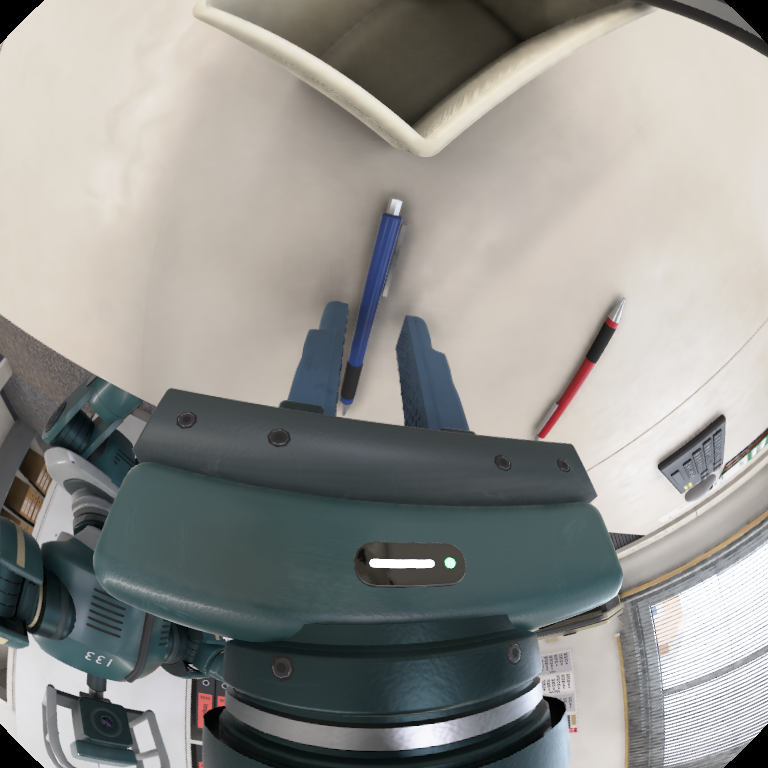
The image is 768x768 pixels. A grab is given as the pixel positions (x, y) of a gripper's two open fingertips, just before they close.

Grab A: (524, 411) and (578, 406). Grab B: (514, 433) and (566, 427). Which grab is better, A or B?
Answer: A

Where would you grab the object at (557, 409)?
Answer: [[560, 376], [589, 379]]

